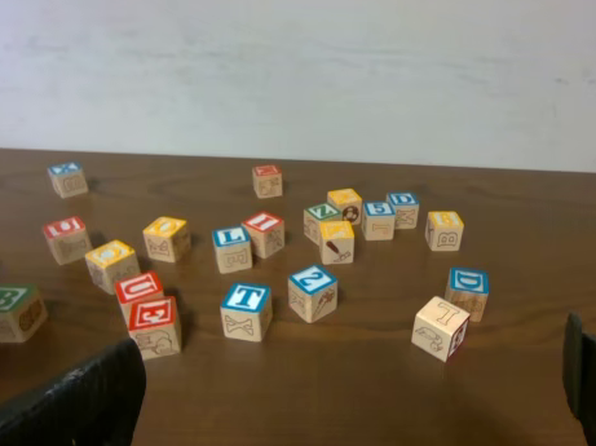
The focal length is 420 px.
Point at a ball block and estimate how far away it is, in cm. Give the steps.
Location: (441, 318)
Edges: (427, 351), (452, 304)
Apparent size = √((452 - 427)² + (351 - 304)²) = 53 px
Physical size ≈ 4.0 cm
Depth = focal length · physical size / apparent size = 420 · 4.0 / 53 = 31.7 cm
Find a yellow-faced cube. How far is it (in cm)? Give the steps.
Location: (166, 233)
Edges: (167, 217), (167, 261)
Apparent size = 261 - 217 = 44 px
Physical size ≈ 4.2 cm
Depth = focal length · physical size / apparent size = 420 · 4.2 / 44 = 40.1 cm
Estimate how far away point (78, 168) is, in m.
0.49
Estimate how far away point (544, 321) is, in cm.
35.5
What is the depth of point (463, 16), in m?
0.53
